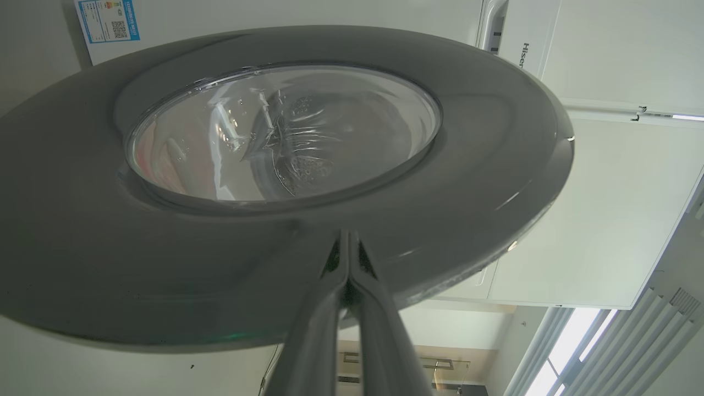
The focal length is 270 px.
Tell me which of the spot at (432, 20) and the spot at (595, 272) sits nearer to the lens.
The spot at (432, 20)
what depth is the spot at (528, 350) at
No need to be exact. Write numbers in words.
Two hundred sixty-one centimetres
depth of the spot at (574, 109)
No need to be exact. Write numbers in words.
Eighty-seven centimetres
